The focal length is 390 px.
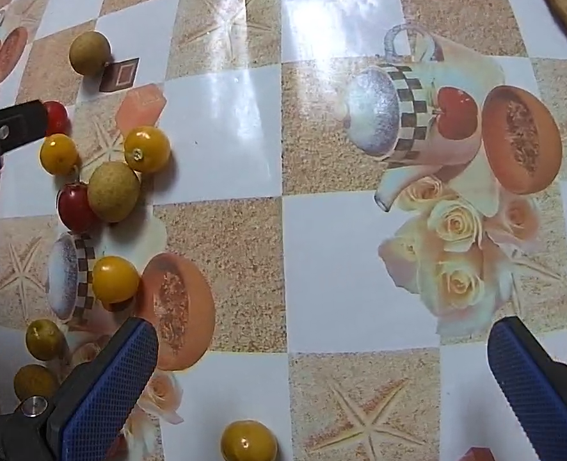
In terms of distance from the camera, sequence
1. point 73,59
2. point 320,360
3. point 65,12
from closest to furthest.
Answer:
point 320,360 < point 73,59 < point 65,12

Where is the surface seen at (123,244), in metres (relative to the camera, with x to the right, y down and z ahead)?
(-0.078, 0.007, 0.181)

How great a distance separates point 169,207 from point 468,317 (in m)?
0.14

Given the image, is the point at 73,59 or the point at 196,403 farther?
the point at 73,59

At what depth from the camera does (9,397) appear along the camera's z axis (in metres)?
0.18

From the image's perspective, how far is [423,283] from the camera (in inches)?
5.95

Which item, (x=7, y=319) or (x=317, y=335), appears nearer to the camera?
(x=317, y=335)

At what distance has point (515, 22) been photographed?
159 millimetres

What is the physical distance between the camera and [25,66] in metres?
0.22

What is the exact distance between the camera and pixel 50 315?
0.606 ft

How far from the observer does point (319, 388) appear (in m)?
0.15

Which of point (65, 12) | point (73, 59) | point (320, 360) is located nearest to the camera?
point (320, 360)

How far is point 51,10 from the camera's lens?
0.747 ft

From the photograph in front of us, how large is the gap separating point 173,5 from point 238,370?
20.1 centimetres

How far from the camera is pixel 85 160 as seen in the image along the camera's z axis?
0.636 ft

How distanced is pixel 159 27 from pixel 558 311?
9.91 inches

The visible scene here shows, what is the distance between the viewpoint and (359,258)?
158mm

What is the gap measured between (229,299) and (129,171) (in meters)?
0.07

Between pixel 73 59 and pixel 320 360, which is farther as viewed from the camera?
pixel 73 59

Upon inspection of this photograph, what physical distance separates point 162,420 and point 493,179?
0.19 metres

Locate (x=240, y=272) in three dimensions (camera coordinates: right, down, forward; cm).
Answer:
(-1.9, 1.8, 16.7)

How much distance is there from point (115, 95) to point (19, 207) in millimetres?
90

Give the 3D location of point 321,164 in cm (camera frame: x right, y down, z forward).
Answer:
(1.6, -2.8, 16.7)
